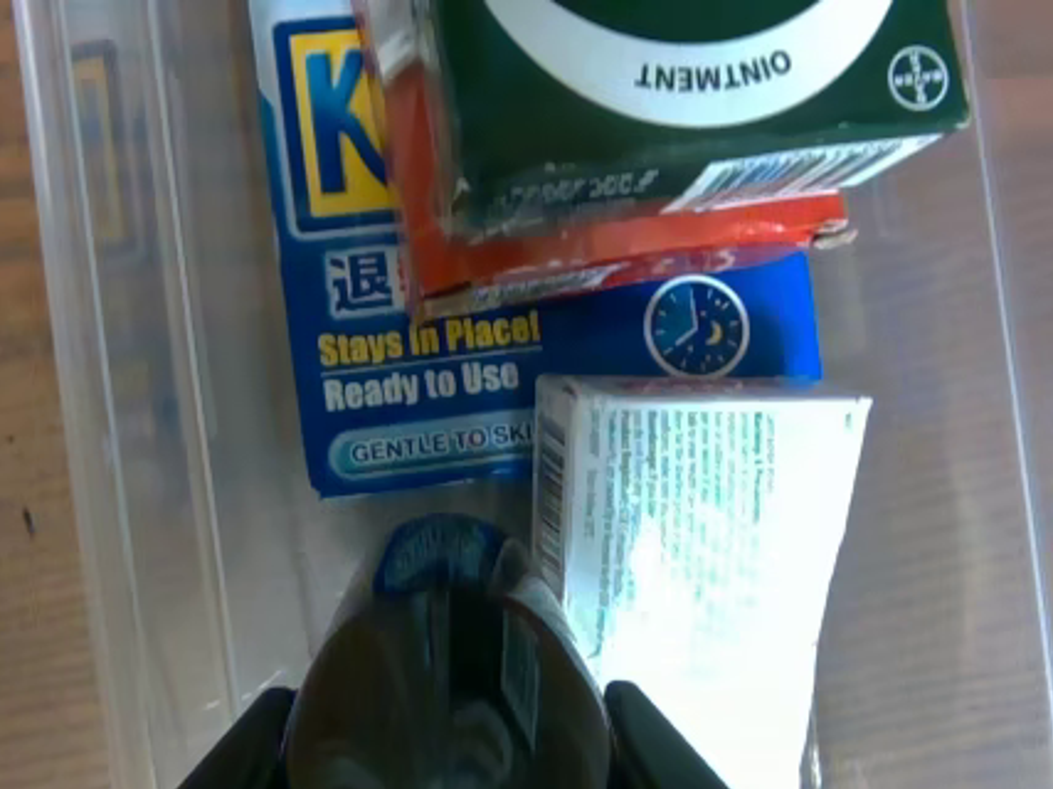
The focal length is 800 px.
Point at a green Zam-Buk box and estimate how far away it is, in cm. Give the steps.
Pixel: (625, 102)
Edges: (445, 115), (967, 115)
Span in pixels = 967 - 445 = 522 px
Real span ≈ 6.3 cm
Depth = focal length × real span / span in pixels = 800 × 6.3 / 522 = 9.7 cm
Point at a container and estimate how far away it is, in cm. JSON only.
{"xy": [1012, 706], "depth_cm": 18.9}
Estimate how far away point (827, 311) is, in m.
0.187
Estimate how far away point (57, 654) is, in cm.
17.7
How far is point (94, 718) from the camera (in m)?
0.177
